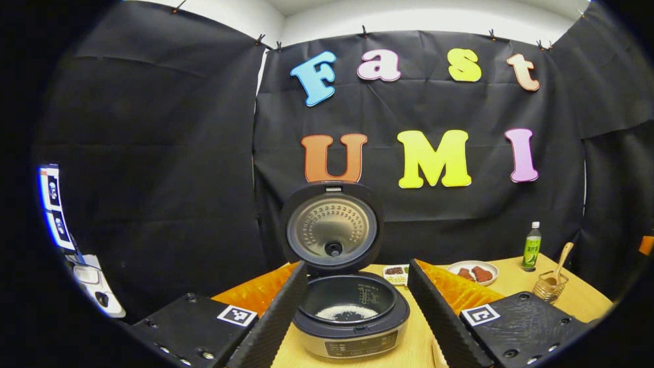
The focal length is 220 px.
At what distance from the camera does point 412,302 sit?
501 mm

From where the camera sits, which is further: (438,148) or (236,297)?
(438,148)

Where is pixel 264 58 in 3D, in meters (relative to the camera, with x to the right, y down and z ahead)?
(-0.449, -0.897, 1.104)

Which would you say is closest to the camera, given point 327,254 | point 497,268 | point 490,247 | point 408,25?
point 327,254

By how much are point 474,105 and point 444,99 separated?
0.17 m

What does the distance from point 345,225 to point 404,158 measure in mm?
636

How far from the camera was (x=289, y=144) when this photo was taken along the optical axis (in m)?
1.06

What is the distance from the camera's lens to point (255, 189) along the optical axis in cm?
109.6

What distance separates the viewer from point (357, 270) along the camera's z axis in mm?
474

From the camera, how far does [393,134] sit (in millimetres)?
959

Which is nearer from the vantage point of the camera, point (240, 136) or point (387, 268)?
point (387, 268)

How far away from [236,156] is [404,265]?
0.96 meters

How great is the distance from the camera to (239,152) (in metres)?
1.02

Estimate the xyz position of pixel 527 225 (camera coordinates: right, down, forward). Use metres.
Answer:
(0.972, 0.261, 0.673)

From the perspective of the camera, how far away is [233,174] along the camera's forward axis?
99.5cm

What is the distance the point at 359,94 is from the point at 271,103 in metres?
0.50

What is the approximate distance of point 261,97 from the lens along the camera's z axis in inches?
43.28

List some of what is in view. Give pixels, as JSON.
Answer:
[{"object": "rice cooker", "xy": [349, 313]}]
